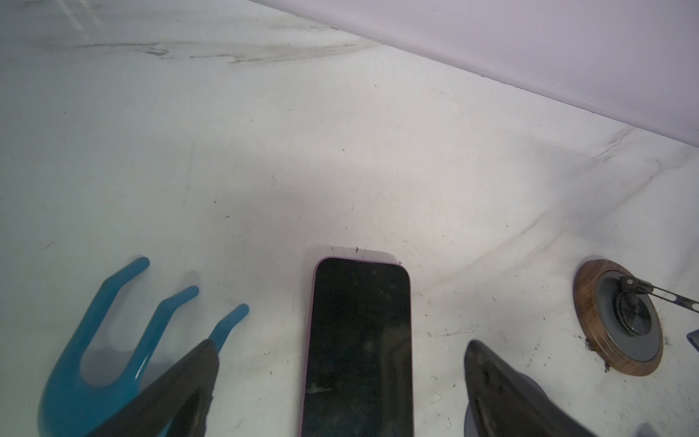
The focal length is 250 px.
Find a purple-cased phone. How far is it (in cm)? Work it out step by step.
Location: (359, 340)
Endpoints: (308, 346), (411, 346)
Span in the image = 411 - 308 = 103 px
Real span ≈ 7.0 cm
Distance = focal length · real span / span in the image = 250 · 7.0 / 103 = 17.0 cm
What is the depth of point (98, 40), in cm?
19.2
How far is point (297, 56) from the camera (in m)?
0.23
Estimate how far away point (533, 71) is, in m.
0.32
